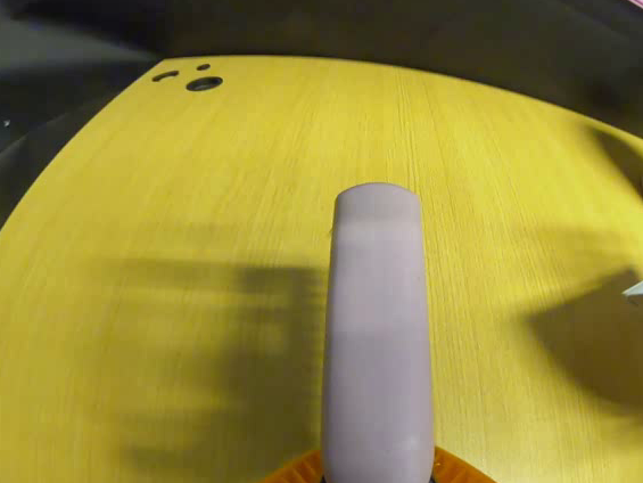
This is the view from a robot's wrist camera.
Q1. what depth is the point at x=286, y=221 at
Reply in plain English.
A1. The depth of the point at x=286, y=221 is 29.2 cm.

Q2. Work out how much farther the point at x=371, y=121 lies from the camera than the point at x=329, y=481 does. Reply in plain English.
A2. In this image, the point at x=371, y=121 is behind the point at x=329, y=481 by roughly 32.6 cm.

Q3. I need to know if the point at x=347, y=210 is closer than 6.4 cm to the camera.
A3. No.

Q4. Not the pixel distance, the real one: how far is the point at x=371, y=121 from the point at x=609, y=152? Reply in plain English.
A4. The vector from the point at x=371, y=121 to the point at x=609, y=152 has a length of 41.7 cm.

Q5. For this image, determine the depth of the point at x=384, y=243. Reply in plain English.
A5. The point at x=384, y=243 has a depth from the camera of 11.6 cm.

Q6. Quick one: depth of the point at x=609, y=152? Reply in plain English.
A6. The point at x=609, y=152 has a depth from the camera of 45.4 cm.

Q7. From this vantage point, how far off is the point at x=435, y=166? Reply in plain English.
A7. Along the camera's viewing axis, the point at x=435, y=166 is 35.7 cm out.

